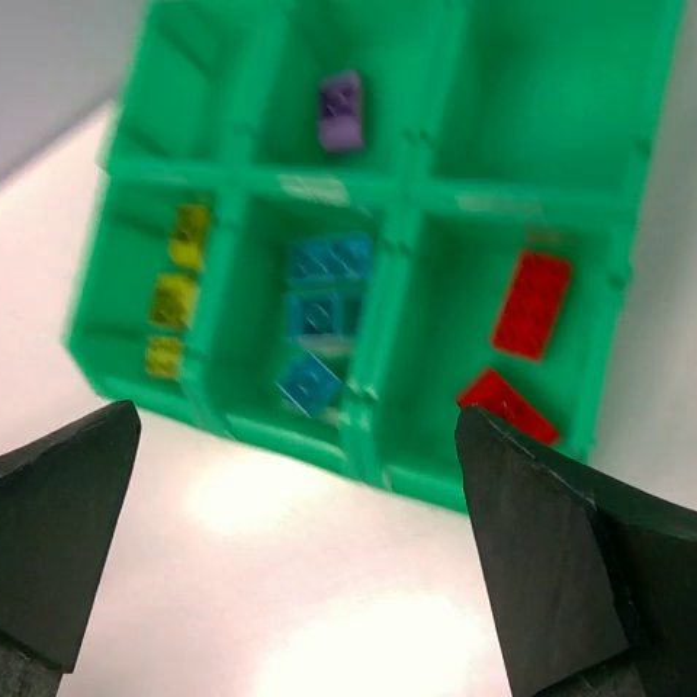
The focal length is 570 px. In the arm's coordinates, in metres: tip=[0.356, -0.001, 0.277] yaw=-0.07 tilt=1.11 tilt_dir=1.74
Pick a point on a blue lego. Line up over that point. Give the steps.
Blue lego: pixel (311, 385)
Spot straight below the gripper: (481, 437)
Error right in the picture ≈ -0.107 m
Error up in the picture ≈ 0.037 m
Picture right, in the arm's axes = (cos(yaw), sin(yaw)) = (cos(-0.07), sin(-0.07)) = (0.998, -0.070)
Picture up, in the arm's axes = (-sin(yaw), cos(yaw)) = (0.070, 0.998)
Move = error right × picture right + error up × picture up = -0.107 × (0.998, -0.070) + 0.037 × (0.070, 0.998) = (-0.104, 0.044) m
New position = tip + move = (0.356, -0.001) + (-0.104, 0.044) = (0.252, 0.043) m
Distance to move = √((-0.104)² + 0.044²) = 0.113 m
Lined up before moving (within 0.02 m)? 0.113 ≥ 0.02, so no
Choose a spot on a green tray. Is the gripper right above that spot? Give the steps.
Green tray: pixel (511, 109)
Spot straight below the gripper: (481, 437)
Error right in the picture ≈ 0.036 m
Error up in the picture ≈ 0.225 m
Picture right, in the arm's axes = (cos(yaw), sin(yaw)) = (cos(-0.07), sin(-0.07)) = (0.998, -0.070)
Picture up, in the arm's axes = (-sin(yaw), cos(yaw)) = (0.070, 0.998)
Move = error right × picture right + error up × picture up = 0.036 × (0.998, -0.070) + 0.225 × (0.070, 0.998) = (0.052, 0.222) m
New position = tip + move = (0.356, -0.001) + (0.052, 0.222) = (0.408, 0.221) m
Distance to move = √(0.052² + 0.222²) = 0.228 m
Lined up (within 0.02 m)? 0.228 ≥ 0.02, so no
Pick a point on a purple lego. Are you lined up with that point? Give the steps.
Purple lego: pixel (340, 90)
Spot straight below the gripper: (481, 437)
Error right in the picture ≈ -0.082 m
Error up in the picture ≈ 0.258 m
Picture right, in the arm's axes = (cos(yaw), sin(yaw)) = (cos(-0.07), sin(-0.07)) = (0.998, -0.070)
Picture up, in the arm's axes = (-sin(yaw), cos(yaw)) = (0.070, 0.998)
Move = error right × picture right + error up × picture up = -0.082 × (0.998, -0.070) + 0.258 × (0.070, 0.998) = (-0.064, 0.263) m
New position = tip + move = (0.356, -0.001) + (-0.064, 0.263) = (0.292, 0.262) m
Distance to move = √((-0.064)² + 0.263²) = 0.271 m
Lined up (within 0.02 m)? 0.271 ≥ 0.02, so no
